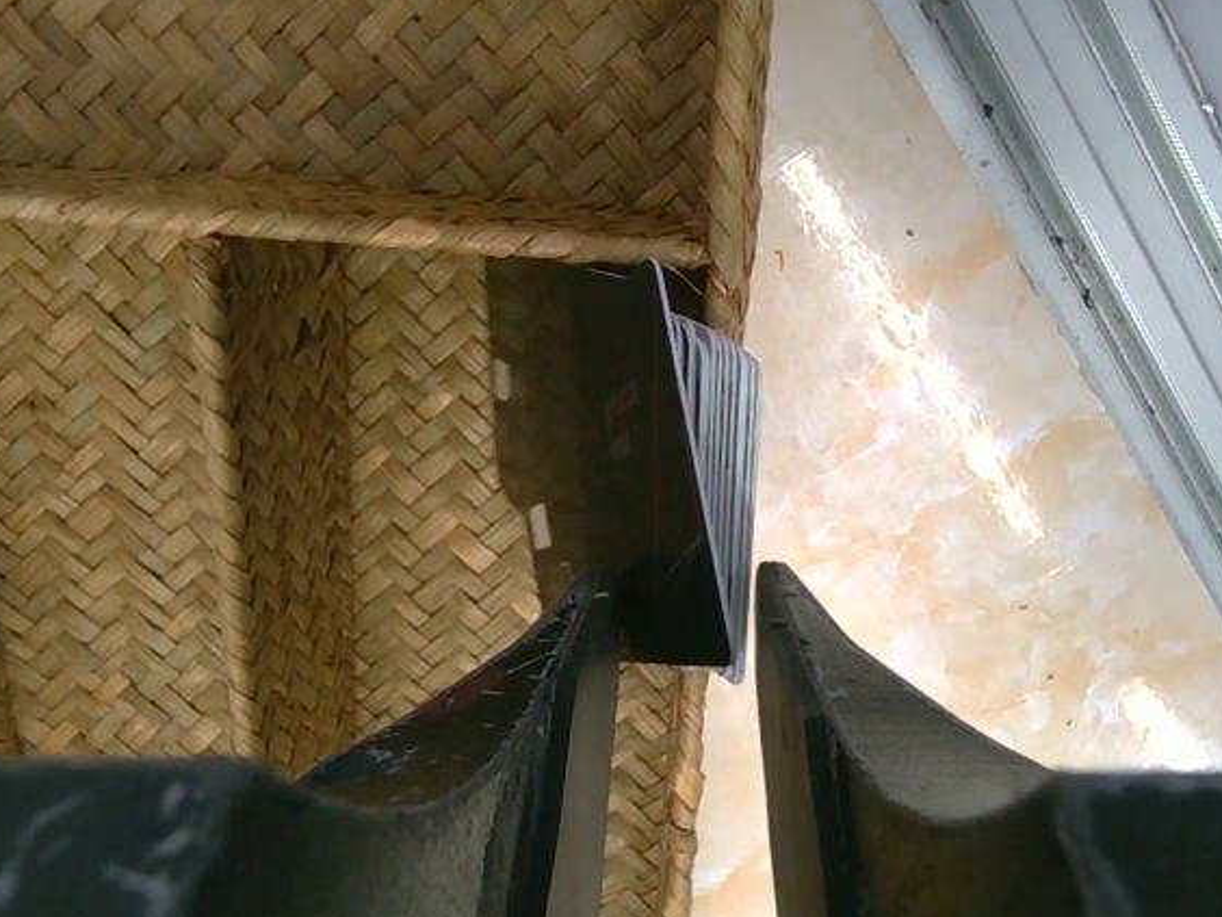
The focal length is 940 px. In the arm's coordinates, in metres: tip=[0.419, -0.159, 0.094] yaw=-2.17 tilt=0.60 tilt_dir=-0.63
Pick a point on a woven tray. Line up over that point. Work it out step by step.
Woven tray: pixel (187, 150)
Where the gripper would land: (688, 577)
Offset right in the picture ≈ -0.094 m
Offset up in the picture ≈ 0.067 m
Picture right, in the arm's axes = (cos(yaw), sin(yaw)) = (cos(-2.17), sin(-2.17)) = (-0.564, -0.826)
Picture up, in the arm's axes = (-sin(yaw), cos(yaw)) = (0.826, -0.564)
Move = offset right × picture right + offset up × picture up = -0.094 × (-0.564, -0.826) + 0.067 × (0.826, -0.564) = (0.108, 0.040) m
Target = tip + move = (0.419, -0.159) + (0.108, 0.040) = (0.527, -0.119) m
Distance to move = √(0.108² + 0.040²) = 0.115 m
Lined up before moving (within 0.02 m)? 0.115 ≥ 0.02, so no
